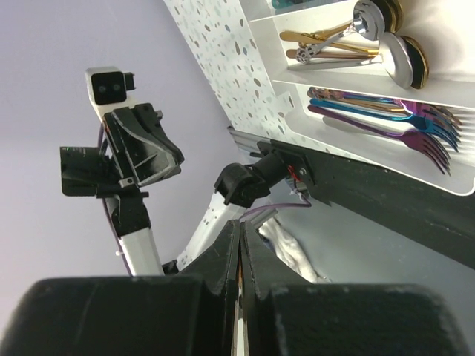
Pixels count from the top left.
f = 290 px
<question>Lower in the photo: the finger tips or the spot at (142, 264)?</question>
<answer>the spot at (142, 264)</answer>
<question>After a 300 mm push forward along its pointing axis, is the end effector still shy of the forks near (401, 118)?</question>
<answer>no</answer>
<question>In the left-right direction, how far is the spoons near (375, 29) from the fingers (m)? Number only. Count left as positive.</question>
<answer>-0.103</answer>
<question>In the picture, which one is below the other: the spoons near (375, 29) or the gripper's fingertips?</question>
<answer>the gripper's fingertips</answer>
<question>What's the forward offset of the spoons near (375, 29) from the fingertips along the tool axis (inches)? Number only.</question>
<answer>6.0</answer>
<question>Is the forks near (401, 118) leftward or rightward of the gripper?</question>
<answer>right</answer>
